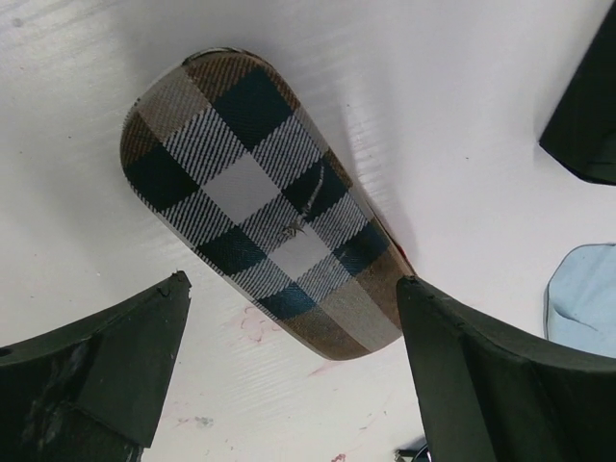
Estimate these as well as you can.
Work out how far the spot at pixel (153, 416) is from the camera's viewpoint. The spot at pixel (153, 416) lies at roughly 0.115 meters from the camera.
depth of the spot at pixel (438, 155) In this image, the depth of the spot at pixel (438, 155) is roughly 0.167 meters.
Give the depth of the spot at pixel (29, 313) relative to the camera. The spot at pixel (29, 313) lies at roughly 0.173 meters from the camera.
Estimate how far from the lens the spot at pixel (286, 149) is. The camera is separated from the spot at pixel (286, 149) by 0.116 meters.
The spot at pixel (468, 72) is how far from the camera? Relative to the camera, the spot at pixel (468, 72) sits at a depth of 0.147 meters.
Work out whether the spot at pixel (584, 107) or the spot at pixel (297, 227) is the more distant one. Between the spot at pixel (584, 107) and the spot at pixel (297, 227), the object deeper in the scene is the spot at pixel (584, 107).
Estimate, in the real 3D scene, the distance from the spot at pixel (153, 416) to the spot at pixel (29, 313). Between the spot at pixel (153, 416) and the spot at pixel (29, 313), the distance is 0.103 meters.
